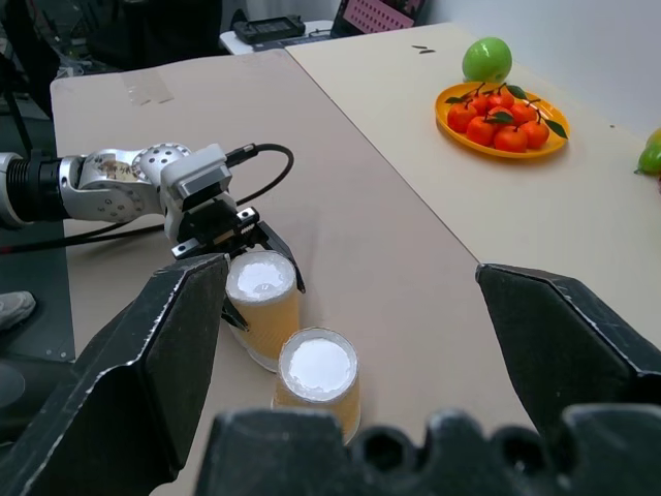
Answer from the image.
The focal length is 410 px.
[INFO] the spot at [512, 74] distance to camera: 73.9cm
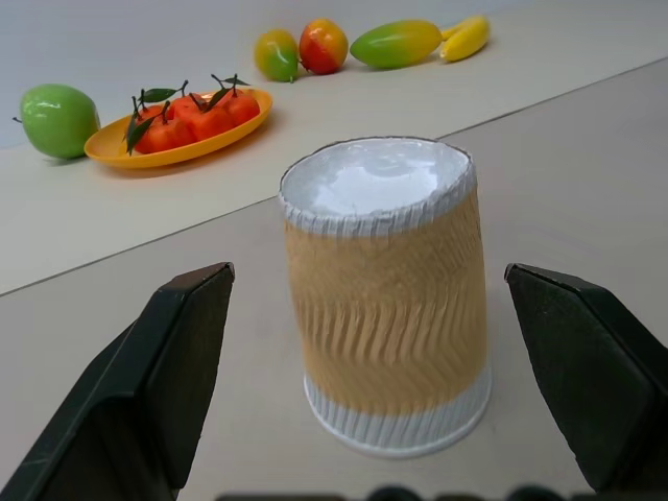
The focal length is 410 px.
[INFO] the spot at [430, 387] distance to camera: 11.5cm
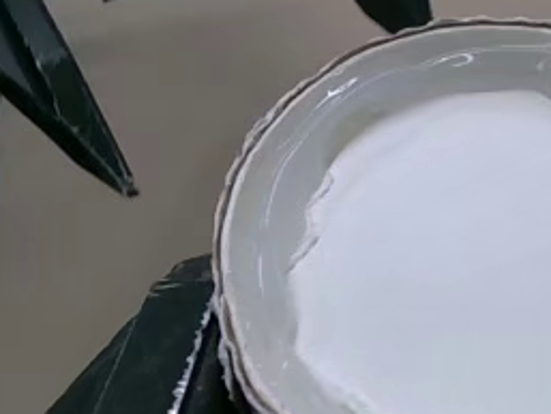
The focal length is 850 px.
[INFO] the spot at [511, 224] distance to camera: 8.1cm
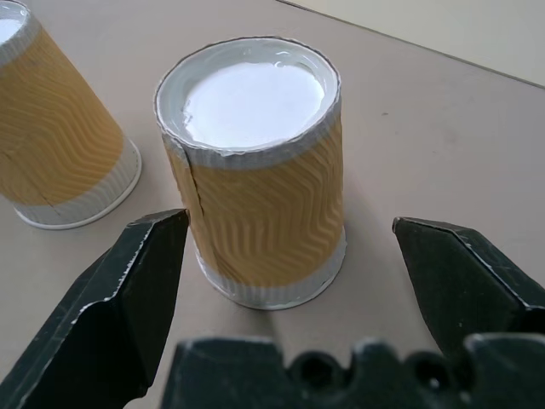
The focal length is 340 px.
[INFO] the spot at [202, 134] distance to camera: 9.4cm
